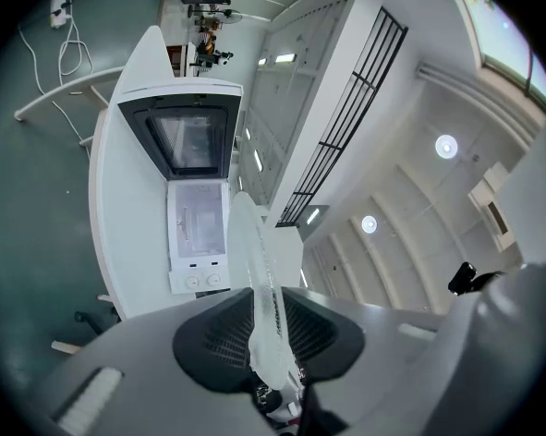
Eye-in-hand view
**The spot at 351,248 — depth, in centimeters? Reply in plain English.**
The range from the camera to the spot at 351,248 is 474.0 centimeters.

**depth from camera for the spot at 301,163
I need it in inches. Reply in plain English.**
Relative to the camera, the spot at 301,163 sits at a depth of 115.2 inches.

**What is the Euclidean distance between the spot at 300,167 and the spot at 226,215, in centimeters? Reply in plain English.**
The distance of the spot at 300,167 from the spot at 226,215 is about 283.1 centimeters.

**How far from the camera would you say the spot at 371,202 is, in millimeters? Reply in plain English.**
Seen from the camera, the spot at 371,202 lies at a depth of 4242 millimeters.

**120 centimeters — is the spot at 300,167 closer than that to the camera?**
Nope.

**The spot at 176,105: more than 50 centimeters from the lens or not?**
Nope.

